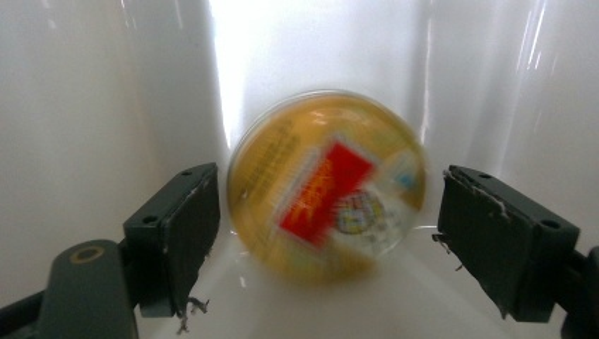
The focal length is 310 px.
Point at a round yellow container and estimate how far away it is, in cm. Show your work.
Pixel: (325, 184)
Endpoints: (254, 256), (394, 116)
Span in pixels = sqrt((394 - 254)^2 + (256 - 116)^2) = 198 px
Physical span ≈ 5.6 cm
Depth = focal length * physical span / span in pixels = 310 * 5.6 / 198 = 8.8 cm
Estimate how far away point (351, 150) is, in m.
0.082
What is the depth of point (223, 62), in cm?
12.2
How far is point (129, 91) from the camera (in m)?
0.126
